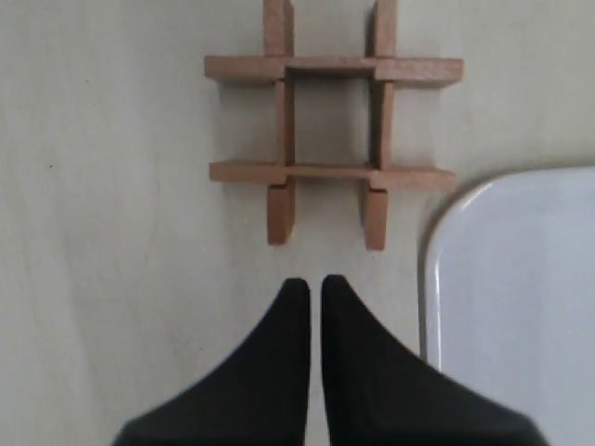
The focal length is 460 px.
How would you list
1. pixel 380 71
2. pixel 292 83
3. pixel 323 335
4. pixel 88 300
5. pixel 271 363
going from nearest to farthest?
pixel 271 363 → pixel 323 335 → pixel 380 71 → pixel 292 83 → pixel 88 300

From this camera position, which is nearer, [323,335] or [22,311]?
[323,335]

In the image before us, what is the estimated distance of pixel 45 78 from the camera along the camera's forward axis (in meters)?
0.165

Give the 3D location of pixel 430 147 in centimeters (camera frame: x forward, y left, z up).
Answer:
(16.0, -4.7, 2.0)

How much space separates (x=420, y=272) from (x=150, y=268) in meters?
0.102

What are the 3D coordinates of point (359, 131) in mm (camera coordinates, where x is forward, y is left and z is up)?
(161, -22, 26)

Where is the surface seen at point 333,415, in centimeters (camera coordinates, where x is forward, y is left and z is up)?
(9.2, -0.7, -4.2)

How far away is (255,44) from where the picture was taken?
0.517 feet

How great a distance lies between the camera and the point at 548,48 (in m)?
0.151

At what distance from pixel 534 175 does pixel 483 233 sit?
0.026 m

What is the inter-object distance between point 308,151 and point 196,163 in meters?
0.041

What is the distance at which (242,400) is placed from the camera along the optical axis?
62 millimetres

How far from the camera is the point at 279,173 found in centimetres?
14.0

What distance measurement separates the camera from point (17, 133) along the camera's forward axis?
6.67 inches

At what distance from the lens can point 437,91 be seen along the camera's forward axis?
15.6 centimetres

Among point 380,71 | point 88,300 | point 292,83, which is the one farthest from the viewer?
point 88,300

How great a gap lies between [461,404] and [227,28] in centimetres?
13.8

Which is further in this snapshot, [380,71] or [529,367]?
[529,367]

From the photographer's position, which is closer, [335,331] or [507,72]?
[335,331]

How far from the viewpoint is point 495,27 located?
5.95 inches

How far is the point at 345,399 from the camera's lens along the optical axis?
0.067 metres

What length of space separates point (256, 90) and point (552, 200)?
0.356 ft

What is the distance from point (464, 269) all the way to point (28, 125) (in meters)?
0.166
